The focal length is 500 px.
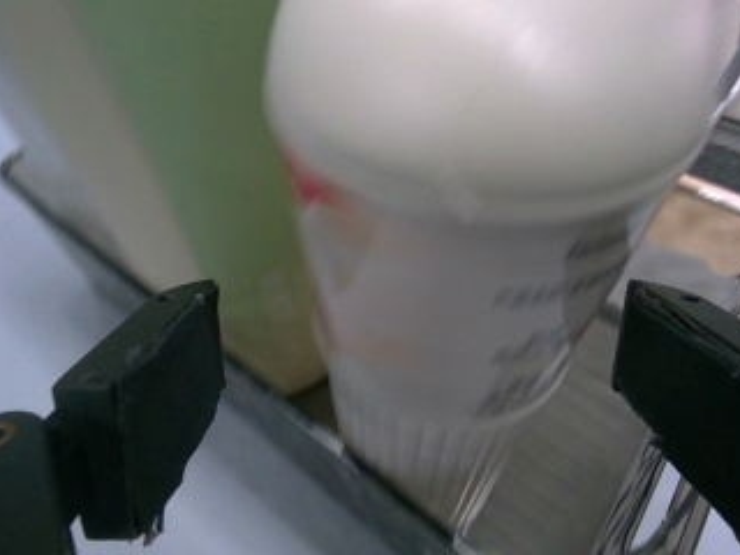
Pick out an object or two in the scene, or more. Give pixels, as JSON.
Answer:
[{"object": "cream pump bottle", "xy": [486, 232]}]

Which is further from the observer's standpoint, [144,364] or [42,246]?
[42,246]

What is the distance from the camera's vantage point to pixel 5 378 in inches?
8.97

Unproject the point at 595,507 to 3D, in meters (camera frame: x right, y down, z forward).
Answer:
(0.084, 0.086, 0.186)

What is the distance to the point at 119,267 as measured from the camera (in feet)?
0.545

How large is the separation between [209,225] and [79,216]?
84mm

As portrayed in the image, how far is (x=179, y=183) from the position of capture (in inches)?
4.78

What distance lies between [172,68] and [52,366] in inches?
7.32

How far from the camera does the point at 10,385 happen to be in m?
0.226

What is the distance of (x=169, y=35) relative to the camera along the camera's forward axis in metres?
0.099

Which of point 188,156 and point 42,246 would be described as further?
point 42,246

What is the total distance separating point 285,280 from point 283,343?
0.107ft

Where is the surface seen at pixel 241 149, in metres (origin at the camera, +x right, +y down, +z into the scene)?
(-0.031, -0.031, 0.122)

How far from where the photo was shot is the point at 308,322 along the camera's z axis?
184 mm

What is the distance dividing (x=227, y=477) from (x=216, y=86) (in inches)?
5.95

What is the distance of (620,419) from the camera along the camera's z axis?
206 mm

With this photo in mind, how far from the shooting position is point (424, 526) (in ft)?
0.382

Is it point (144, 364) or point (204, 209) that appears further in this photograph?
point (204, 209)
